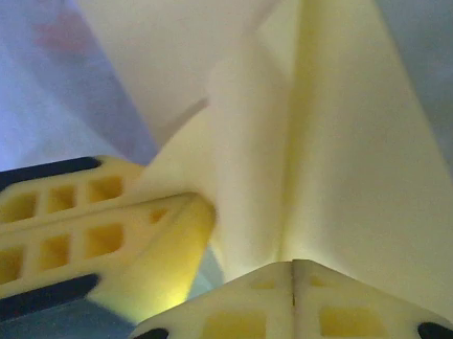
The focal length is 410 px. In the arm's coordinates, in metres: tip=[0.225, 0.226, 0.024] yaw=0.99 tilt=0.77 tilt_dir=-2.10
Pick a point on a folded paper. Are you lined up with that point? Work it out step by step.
Folded paper: at (366, 164)
Where the gripper would land if lowered vertically: (326, 253)
Gap right in the image ≈ 0.009 m
Gap up in the image ≈ 0.030 m
Image right, in the arm's axes = (cos(yaw), sin(yaw)) = (cos(0.99), sin(0.99)) = (0.549, 0.836)
Image up, in the arm's axes = (-sin(yaw), cos(yaw)) = (-0.836, 0.549)
Move = gap right * image right + gap up * image up = 0.009 * (0.549, 0.836) + 0.030 * (-0.836, 0.549) = (-0.020, 0.024) m
New position = tip + move = (0.225, 0.226) + (-0.020, 0.024) = (0.205, 0.250) m
Distance to move = sqrt((-0.020)^2 + 0.024^2) = 0.031 m
Lined up (within 0.02 m)? 0.031 >= 0.02, so no
